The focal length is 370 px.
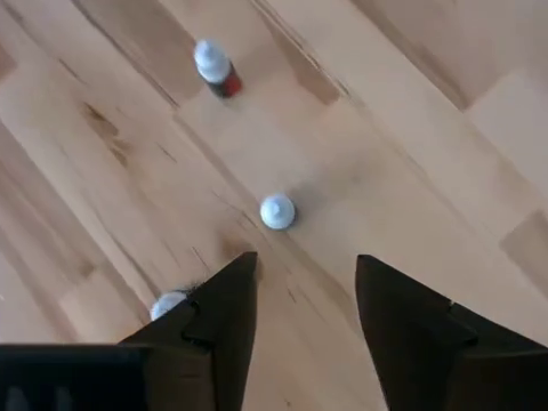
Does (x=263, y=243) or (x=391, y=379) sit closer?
(x=391, y=379)

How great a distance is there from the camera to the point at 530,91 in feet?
0.70

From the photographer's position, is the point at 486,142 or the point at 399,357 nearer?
the point at 399,357

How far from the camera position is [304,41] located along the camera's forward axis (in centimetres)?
23.2

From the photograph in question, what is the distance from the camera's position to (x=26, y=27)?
0.26 m

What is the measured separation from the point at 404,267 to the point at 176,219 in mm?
141

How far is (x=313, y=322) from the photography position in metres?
0.22

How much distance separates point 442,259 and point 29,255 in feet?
0.85

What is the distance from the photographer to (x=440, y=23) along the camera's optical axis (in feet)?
0.73

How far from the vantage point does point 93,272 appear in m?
0.24

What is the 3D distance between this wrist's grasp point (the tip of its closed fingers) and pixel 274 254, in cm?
11.5

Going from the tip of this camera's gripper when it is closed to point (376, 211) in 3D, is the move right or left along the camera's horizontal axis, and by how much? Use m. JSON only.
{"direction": "right", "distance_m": 0.049}

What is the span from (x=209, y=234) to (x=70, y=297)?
99 millimetres

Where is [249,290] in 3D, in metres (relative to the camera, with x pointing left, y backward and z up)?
(0.006, -0.083, -0.019)

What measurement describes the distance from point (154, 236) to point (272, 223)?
89 mm

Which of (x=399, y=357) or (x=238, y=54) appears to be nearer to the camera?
(x=399, y=357)

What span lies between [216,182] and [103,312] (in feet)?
0.36

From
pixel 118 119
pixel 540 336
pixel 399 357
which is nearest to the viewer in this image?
pixel 399 357

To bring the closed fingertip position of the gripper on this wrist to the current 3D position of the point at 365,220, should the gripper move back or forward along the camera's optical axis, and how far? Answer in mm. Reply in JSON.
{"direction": "forward", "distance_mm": 110}

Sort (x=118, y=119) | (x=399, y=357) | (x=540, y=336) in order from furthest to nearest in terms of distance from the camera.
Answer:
(x=118, y=119)
(x=540, y=336)
(x=399, y=357)

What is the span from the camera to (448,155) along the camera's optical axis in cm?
21.6

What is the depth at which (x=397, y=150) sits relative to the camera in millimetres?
220

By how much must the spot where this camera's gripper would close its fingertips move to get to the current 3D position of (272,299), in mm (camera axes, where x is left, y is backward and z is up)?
(13, -112, -36)

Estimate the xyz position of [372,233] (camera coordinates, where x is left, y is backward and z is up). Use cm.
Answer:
(-5.8, -21.8, -1.7)

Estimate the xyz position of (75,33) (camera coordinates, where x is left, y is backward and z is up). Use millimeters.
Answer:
(134, -250, 116)

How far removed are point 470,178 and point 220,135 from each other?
153mm

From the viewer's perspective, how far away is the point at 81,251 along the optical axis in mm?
238
